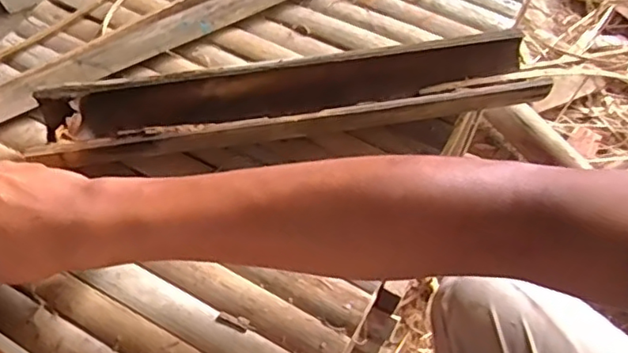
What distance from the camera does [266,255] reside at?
0.351m

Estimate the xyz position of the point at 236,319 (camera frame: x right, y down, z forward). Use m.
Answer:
(-0.055, 0.100, 0.414)

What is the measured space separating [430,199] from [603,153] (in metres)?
0.852

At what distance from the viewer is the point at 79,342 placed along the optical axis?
40.6cm

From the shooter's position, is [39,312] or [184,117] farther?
[184,117]

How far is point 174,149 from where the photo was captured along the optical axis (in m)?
0.455

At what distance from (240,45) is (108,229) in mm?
254

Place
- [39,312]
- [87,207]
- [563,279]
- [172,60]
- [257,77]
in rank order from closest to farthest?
1. [563,279]
2. [87,207]
3. [39,312]
4. [257,77]
5. [172,60]

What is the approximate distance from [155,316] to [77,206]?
0.108 m

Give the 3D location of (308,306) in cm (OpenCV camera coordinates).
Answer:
(-0.4, 9.3, 41.9)

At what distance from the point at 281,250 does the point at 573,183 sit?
16.6 centimetres

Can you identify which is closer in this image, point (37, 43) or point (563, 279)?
point (563, 279)

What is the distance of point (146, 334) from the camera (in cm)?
40.8

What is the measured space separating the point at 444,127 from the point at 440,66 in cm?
5.2

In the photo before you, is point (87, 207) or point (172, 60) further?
point (172, 60)

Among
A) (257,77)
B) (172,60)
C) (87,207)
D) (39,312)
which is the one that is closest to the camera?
(87,207)

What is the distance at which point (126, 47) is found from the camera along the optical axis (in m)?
0.516

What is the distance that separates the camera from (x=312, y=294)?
16.64 inches

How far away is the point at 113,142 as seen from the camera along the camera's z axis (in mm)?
435

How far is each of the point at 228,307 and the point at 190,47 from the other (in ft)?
0.827

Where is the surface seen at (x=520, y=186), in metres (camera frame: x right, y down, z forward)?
(0.112, 0.005, 0.319)

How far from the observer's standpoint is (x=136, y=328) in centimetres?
41.0

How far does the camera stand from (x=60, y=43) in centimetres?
54.2
